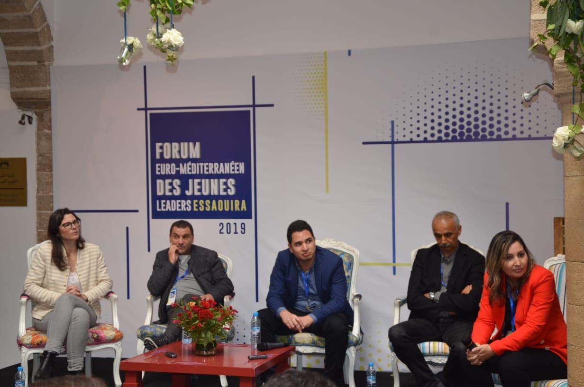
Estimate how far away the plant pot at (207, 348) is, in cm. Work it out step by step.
Opposite edges: (194, 350), (216, 347)
True span parallel to the image plane ≈ 14.6 cm
Apparent span = √((216 − 194)² + (350 − 347)²) = 22 px
Focal length ≈ 660 px
Depth = focal length × true span ÷ apparent span = 660 × 14.6 ÷ 22 = 438.0 cm
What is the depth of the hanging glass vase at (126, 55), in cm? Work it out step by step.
Opposite edges: (129, 44), (121, 65)
True span parallel to the image plane ≈ 8.5 cm
Apparent span = √((129 − 121)² + (65 − 44)²) = 22 px
Depth = focal length × true span ÷ apparent span = 660 × 8.5 ÷ 22 = 255.0 cm
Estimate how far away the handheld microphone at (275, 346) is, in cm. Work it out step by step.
Opposite edges: (257, 347), (289, 345)
True span parallel to the image plane ≈ 21.9 cm
Apparent span = √((289 − 257)² + (347 − 345)²) = 32 px
Depth = focal length × true span ÷ apparent span = 660 × 21.9 ÷ 32 = 451.7 cm
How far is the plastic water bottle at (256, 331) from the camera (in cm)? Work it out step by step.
Opposite edges: (256, 311), (256, 351)
True span parallel to the image plane ≈ 28.9 cm
Apparent span = 351 − 311 = 40 px
Depth = focal length × true span ÷ apparent span = 660 × 28.9 ÷ 40 = 476.9 cm
